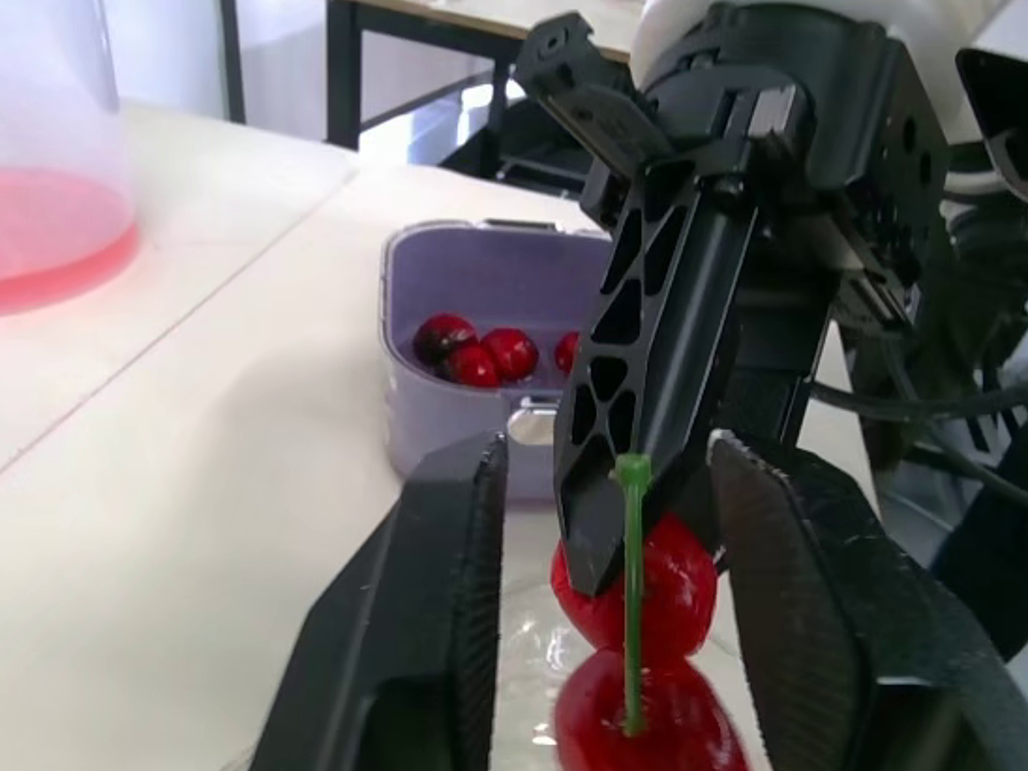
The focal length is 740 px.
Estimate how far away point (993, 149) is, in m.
0.131
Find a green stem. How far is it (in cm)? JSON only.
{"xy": [631, 552], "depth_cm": 9.9}
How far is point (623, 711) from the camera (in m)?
0.100
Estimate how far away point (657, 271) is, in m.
0.118
